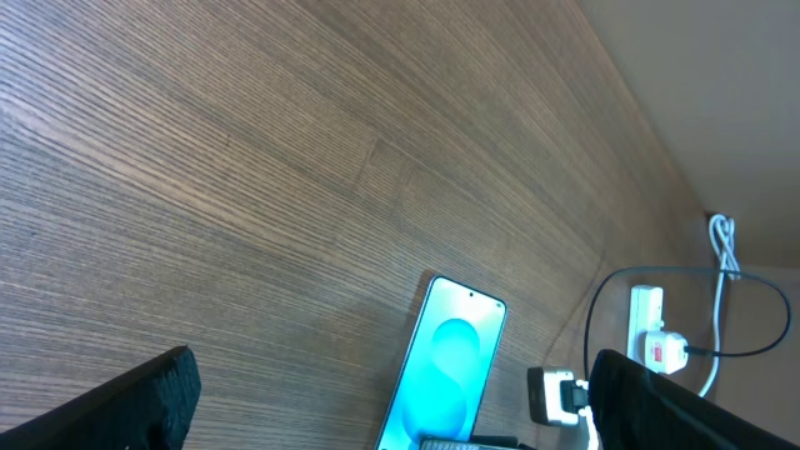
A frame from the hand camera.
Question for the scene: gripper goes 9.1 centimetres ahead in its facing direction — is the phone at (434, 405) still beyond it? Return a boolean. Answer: true
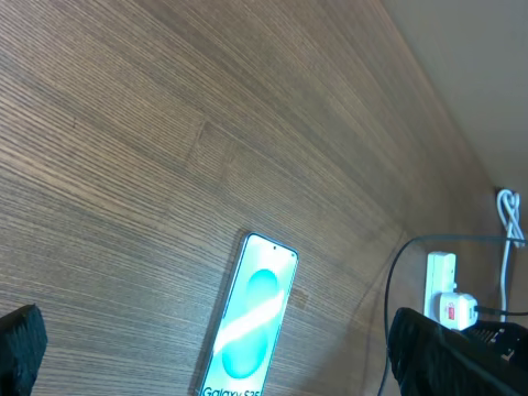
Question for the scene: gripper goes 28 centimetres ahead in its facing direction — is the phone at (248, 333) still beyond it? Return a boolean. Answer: false
